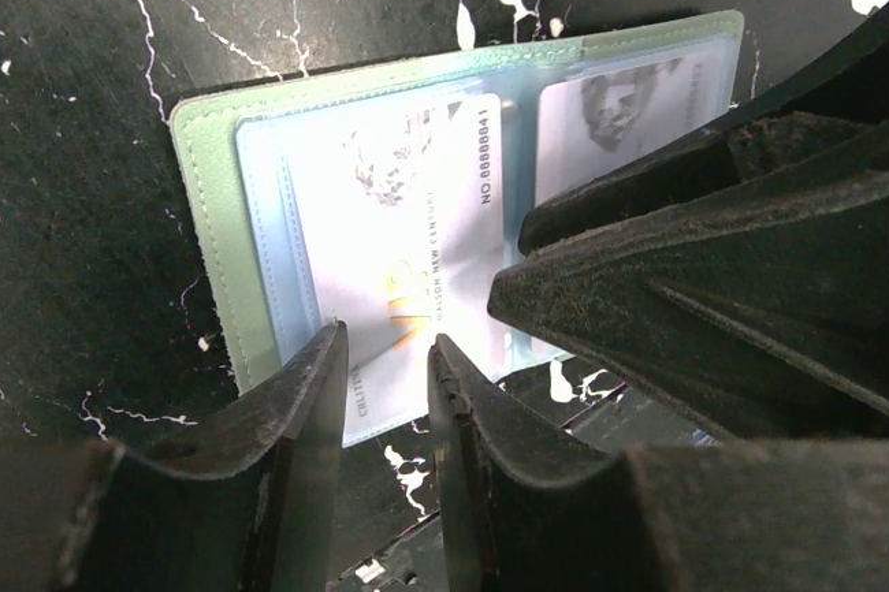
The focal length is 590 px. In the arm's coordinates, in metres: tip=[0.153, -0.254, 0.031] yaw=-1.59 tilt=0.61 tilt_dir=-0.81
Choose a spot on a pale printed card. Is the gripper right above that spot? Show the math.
Pale printed card: pixel (410, 230)
Spot straight below the gripper: (367, 321)
Offset right in the image ≈ 0.013 m
Offset up in the image ≈ 0.024 m
Image right, in the arm's axes = (cos(yaw), sin(yaw)) = (cos(-1.59), sin(-1.59)) = (-0.019, -1.000)
Image up, in the arm's axes = (-sin(yaw), cos(yaw)) = (1.000, -0.019)
Move = offset right × image right + offset up × image up = 0.013 × (-0.019, -1.000) + 0.024 × (1.000, -0.019) = (0.024, -0.013) m
Goal = tip + move = (0.153, -0.254) + (0.024, -0.013) = (0.177, -0.267) m
Length of the move = √(0.024² + (-0.013)²) = 0.027 m
Lined up (within 0.02 m)? 0.027 ≥ 0.02, so no
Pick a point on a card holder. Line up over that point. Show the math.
Card holder: pixel (209, 211)
Spot straight below the gripper: (367, 321)
Offset right in the image ≈ -0.036 m
Offset up in the image ≈ 0.036 m
Image right, in the arm's axes = (cos(yaw), sin(yaw)) = (cos(-1.59), sin(-1.59)) = (-0.019, -1.000)
Image up, in the arm's axes = (-sin(yaw), cos(yaw)) = (1.000, -0.019)
Move = offset right × image right + offset up × image up = -0.036 × (-0.019, -1.000) + 0.036 × (1.000, -0.019) = (0.037, 0.035) m
Goal = tip + move = (0.153, -0.254) + (0.037, 0.035) = (0.190, -0.219) m
Length of the move = √(0.037² + 0.035²) = 0.051 m
Lined up to begin with (within 0.02 m)? 0.051 ≥ 0.02, so no
